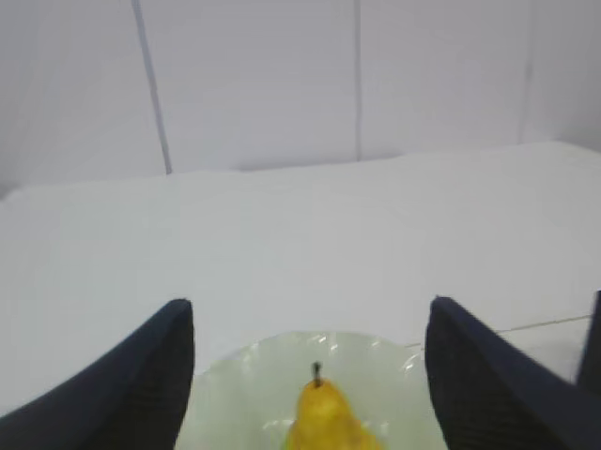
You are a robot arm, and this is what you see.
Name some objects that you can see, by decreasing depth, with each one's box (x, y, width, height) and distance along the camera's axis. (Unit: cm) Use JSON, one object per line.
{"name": "white plate", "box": [176, 332, 270, 118], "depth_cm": 32.8}
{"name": "yellow pear", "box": [285, 363, 96, 87], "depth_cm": 26.3}

